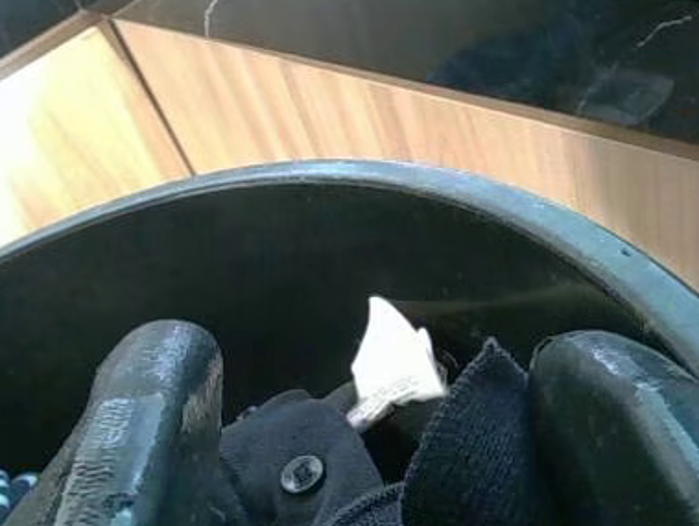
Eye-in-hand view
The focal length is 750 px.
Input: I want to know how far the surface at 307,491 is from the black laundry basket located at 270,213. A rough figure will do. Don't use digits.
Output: Three inches.
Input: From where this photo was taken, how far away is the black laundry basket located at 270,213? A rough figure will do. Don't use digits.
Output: Eight inches.
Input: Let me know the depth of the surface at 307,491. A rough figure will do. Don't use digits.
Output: Seven inches.
